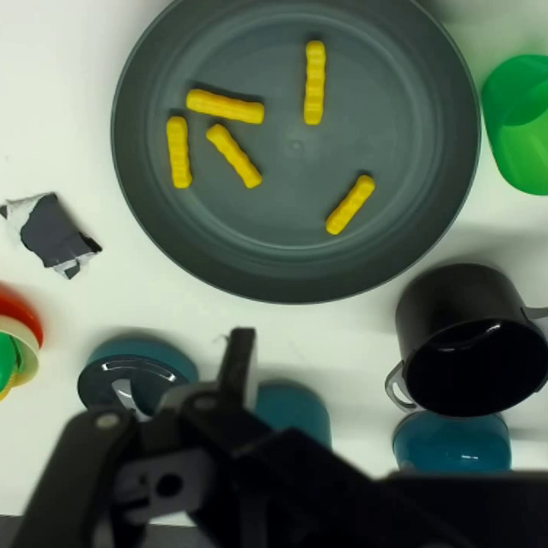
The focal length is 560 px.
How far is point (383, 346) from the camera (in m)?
0.54
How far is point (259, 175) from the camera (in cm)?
41.8
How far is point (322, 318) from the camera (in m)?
0.52
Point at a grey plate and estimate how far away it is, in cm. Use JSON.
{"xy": [245, 237], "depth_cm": 45.7}
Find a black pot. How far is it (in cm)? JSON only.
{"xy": [479, 339], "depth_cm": 49.7}
